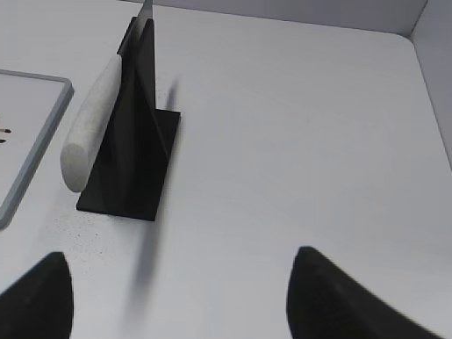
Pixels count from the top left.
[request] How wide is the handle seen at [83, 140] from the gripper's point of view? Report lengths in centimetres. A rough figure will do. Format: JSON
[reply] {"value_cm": 2}
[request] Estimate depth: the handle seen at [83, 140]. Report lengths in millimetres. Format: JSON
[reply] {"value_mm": 275}
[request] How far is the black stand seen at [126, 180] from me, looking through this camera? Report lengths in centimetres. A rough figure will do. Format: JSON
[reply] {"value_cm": 40}
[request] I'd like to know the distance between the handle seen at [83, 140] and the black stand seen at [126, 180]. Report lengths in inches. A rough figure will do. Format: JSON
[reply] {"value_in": 5}
